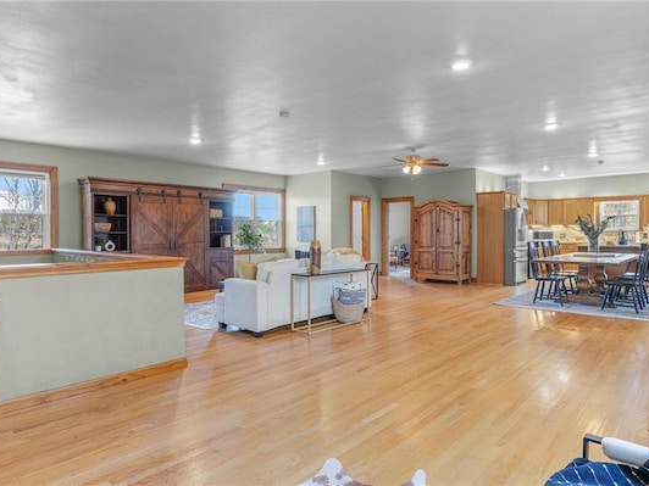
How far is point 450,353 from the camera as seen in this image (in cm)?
439

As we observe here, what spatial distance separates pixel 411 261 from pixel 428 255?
652mm

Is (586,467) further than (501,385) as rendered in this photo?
No

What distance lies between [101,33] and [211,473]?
2.87m

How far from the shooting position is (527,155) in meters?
8.11

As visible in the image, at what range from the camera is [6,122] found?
17.2ft

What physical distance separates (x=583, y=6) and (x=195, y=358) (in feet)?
13.7

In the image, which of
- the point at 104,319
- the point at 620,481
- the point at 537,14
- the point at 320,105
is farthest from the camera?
the point at 320,105

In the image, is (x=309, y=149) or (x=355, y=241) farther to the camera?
(x=355, y=241)

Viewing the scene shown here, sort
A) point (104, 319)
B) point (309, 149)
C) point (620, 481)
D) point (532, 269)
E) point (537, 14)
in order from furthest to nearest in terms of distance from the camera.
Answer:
point (532, 269)
point (309, 149)
point (104, 319)
point (537, 14)
point (620, 481)

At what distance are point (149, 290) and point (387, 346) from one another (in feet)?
8.20

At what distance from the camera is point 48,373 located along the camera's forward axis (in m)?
3.16

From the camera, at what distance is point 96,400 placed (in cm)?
320

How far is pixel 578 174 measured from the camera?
11337 millimetres

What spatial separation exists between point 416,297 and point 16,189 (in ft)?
22.5

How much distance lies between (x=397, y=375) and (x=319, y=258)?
6.85 feet

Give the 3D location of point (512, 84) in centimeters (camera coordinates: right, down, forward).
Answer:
(175, -148, 407)

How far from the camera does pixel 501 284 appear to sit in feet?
31.5

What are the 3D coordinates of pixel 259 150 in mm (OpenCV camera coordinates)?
(-1108, -1571, 7286)

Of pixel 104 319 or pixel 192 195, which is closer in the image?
pixel 104 319

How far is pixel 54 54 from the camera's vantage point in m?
3.21

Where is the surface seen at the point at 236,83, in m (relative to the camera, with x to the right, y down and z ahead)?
(-0.82, -1.47, 3.96)

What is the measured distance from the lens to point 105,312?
3490mm
